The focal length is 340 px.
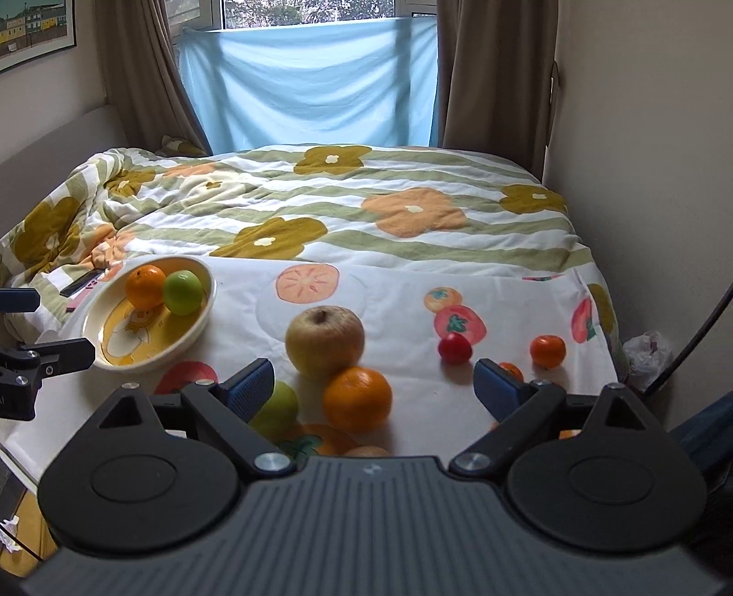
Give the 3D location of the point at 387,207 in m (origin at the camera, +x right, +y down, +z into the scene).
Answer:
(0.048, -0.208, 0.942)

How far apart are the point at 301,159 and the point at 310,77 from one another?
518 millimetres

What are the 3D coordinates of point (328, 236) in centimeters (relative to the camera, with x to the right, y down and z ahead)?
(-10.2, -11.0, 82.9)

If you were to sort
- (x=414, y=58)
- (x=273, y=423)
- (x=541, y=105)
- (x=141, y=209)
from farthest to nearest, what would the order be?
(x=414, y=58) > (x=541, y=105) > (x=141, y=209) > (x=273, y=423)

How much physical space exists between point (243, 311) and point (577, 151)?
124.8 cm

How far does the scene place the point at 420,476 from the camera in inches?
2.11

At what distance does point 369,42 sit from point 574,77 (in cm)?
90.6

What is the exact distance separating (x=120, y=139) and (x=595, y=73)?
214.8 cm

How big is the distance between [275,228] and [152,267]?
508mm

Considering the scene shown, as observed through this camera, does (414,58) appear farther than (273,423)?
Yes

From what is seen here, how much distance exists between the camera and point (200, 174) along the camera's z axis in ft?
3.749

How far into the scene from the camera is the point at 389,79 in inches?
55.21

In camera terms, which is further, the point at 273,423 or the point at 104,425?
the point at 273,423

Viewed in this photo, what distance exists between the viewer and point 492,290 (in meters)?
0.414

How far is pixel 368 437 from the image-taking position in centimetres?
27.4

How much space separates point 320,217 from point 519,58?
1104mm

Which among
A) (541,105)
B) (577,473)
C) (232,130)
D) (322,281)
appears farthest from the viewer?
(232,130)

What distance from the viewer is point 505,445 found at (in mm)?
62

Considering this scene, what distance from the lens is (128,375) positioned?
0.997ft

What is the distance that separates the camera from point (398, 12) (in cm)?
119.6

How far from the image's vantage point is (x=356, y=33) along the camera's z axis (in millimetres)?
1264

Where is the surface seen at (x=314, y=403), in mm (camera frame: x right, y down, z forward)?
(-51, 112, 299)

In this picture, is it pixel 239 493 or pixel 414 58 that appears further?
pixel 414 58
